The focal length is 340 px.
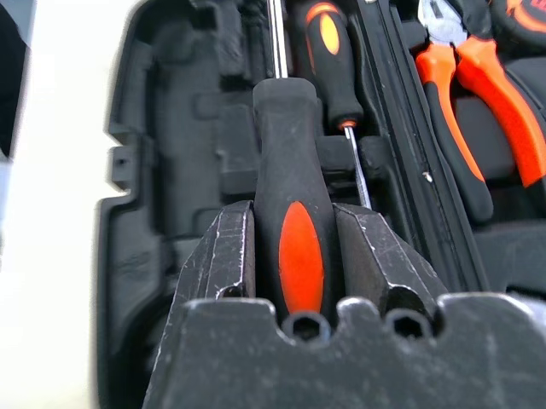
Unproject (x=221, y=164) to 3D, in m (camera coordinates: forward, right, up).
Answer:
(0.158, -0.023, 0.017)

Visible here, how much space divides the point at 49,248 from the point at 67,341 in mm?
48

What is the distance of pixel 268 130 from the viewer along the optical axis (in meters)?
0.10

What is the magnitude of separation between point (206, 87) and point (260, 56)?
3.6 cm

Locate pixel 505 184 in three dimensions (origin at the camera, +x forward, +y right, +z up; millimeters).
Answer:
(159, 111, 8)

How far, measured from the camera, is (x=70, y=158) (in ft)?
0.62

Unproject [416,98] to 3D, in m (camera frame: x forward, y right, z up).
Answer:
(0.162, 0.071, 0.050)

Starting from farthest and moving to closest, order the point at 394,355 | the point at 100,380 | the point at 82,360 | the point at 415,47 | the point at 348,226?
the point at 415,47
the point at 82,360
the point at 100,380
the point at 348,226
the point at 394,355

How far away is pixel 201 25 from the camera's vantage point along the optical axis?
0.21 m

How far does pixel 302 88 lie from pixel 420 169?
7.2cm

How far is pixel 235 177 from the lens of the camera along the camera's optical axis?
0.16 meters

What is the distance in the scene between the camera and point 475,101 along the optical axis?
0.17 m

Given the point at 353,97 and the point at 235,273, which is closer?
the point at 235,273

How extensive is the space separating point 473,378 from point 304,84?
0.09 meters

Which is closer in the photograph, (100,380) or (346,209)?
(346,209)

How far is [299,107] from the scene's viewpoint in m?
0.10

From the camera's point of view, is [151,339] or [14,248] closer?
[151,339]

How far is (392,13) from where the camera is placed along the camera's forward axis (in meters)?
0.18

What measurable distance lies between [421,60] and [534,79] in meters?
0.06

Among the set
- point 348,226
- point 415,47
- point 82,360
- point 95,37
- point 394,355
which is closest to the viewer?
point 394,355

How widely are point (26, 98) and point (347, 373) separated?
0.802 ft

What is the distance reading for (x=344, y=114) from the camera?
166mm

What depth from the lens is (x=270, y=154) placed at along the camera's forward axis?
98 millimetres
